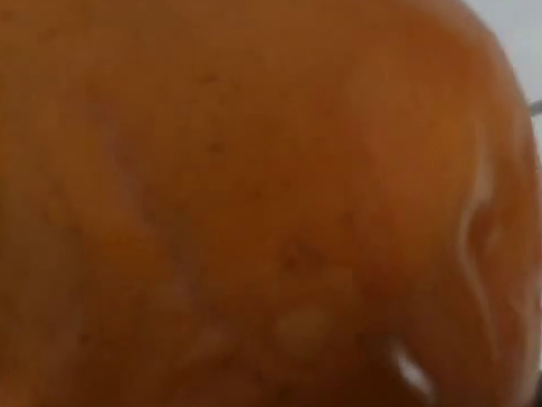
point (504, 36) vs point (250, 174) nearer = point (250, 174)
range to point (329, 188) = 0.076 m
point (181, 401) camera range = 0.074 m
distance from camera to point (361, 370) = 0.077 m
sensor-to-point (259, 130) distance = 0.076 m
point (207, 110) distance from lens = 0.076 m
